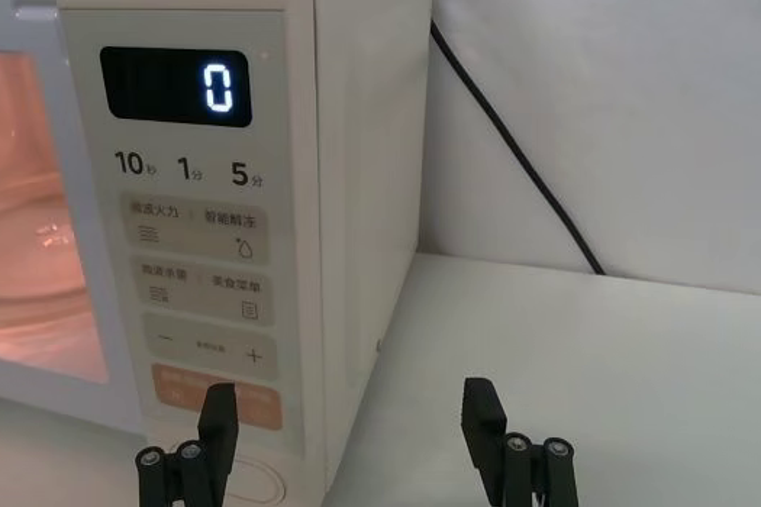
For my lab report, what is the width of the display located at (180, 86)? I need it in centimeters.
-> 2.3 centimetres
